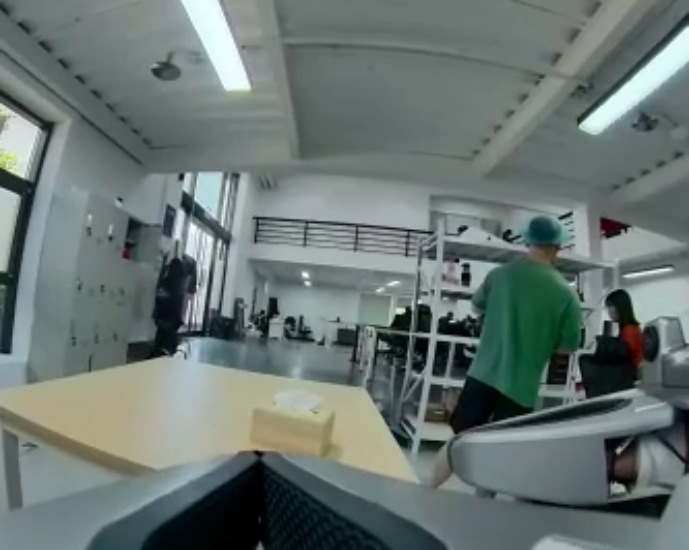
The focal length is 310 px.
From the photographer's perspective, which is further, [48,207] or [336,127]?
[336,127]

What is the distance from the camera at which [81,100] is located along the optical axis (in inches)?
75.18

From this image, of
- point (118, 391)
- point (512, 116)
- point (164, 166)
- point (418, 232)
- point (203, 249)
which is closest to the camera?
point (118, 391)

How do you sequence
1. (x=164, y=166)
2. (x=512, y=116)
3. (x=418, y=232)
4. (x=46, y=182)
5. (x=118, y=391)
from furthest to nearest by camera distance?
(x=418, y=232) → (x=164, y=166) → (x=512, y=116) → (x=46, y=182) → (x=118, y=391)

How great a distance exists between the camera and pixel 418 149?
324.7cm

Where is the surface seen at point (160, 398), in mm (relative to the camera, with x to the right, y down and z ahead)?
(-519, 359, 751)

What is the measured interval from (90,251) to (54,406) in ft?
6.481

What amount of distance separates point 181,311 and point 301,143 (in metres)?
2.321

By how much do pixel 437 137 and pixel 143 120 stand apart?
290.6cm

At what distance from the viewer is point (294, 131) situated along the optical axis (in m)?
2.656

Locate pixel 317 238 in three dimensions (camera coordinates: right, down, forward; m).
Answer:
(-0.436, -0.609, 5.241)

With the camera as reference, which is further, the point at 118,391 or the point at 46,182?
the point at 46,182

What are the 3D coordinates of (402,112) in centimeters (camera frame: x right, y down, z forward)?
(54.4, -140.1, 266.2)

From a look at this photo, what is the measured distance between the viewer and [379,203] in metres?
5.409

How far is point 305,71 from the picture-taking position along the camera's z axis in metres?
2.156

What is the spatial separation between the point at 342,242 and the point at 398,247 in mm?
921

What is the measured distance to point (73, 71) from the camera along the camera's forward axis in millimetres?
1697

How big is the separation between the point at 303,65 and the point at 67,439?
8.319 ft

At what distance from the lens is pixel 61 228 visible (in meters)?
1.780

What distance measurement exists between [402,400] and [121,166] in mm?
3801

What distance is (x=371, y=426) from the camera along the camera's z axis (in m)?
0.840

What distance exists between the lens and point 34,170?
70.00 inches

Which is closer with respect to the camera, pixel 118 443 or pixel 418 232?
pixel 118 443
